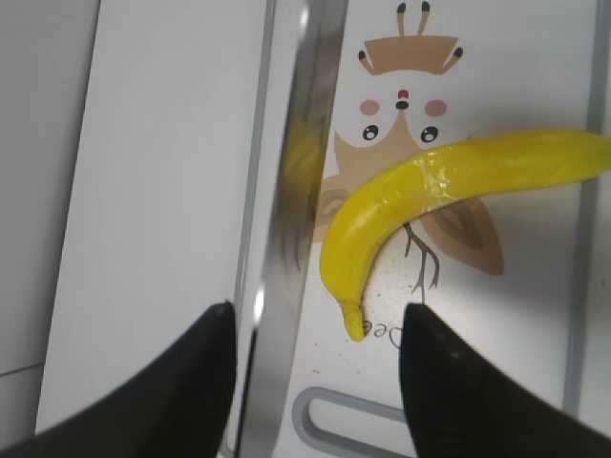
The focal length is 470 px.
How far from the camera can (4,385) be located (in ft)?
1.385

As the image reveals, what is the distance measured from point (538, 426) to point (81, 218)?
424 millimetres

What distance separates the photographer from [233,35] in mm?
366

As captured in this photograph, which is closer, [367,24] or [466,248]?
[466,248]

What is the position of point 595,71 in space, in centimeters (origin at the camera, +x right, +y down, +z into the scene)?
(16.3, -8.2, 26.9)

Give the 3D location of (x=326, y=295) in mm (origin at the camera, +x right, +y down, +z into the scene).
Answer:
(13, 55, 321)

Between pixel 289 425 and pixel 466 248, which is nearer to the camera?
pixel 466 248

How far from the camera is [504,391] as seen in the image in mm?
80

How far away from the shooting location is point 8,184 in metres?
0.389

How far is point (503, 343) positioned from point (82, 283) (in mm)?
343

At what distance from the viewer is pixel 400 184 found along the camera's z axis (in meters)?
0.274

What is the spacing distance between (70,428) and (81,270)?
0.390m

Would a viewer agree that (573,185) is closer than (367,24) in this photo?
Yes

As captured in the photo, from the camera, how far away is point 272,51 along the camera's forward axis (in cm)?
35.0

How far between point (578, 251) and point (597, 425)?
0.318 feet

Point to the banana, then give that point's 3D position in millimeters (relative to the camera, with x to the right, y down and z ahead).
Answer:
(449, 190), at (80, -14, 265)

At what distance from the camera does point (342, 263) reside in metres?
0.290

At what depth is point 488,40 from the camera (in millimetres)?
292
